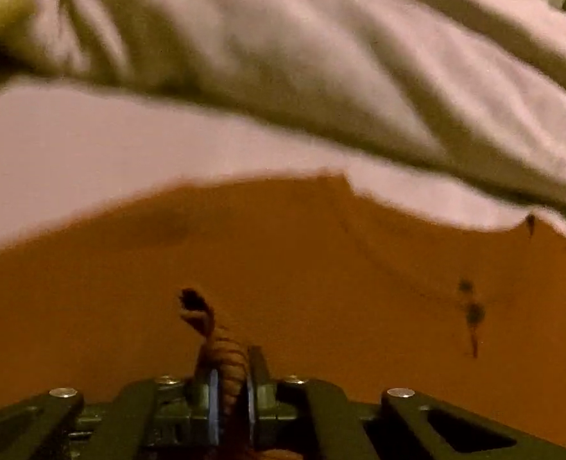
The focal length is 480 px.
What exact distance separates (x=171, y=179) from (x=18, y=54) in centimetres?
20.8

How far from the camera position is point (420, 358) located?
0.248m

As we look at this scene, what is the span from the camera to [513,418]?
22.6 cm

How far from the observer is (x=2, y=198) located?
0.264 metres

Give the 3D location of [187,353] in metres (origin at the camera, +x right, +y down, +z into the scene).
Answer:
(-0.043, 0.056, 0.210)

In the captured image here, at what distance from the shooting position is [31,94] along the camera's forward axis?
0.355 m

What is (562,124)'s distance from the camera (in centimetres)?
39.0

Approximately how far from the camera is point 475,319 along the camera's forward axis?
283mm

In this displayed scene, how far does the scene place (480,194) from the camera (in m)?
0.398

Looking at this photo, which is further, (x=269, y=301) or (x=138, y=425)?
(x=269, y=301)

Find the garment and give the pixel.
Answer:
(225, 355)

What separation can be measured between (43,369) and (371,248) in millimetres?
209

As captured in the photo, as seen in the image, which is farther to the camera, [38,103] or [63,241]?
[38,103]

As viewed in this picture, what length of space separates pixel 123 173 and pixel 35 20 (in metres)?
0.179

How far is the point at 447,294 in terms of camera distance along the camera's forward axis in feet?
0.962

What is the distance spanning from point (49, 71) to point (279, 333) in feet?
1.042

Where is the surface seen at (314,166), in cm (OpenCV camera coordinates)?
(2.4, -4.9, 36.8)
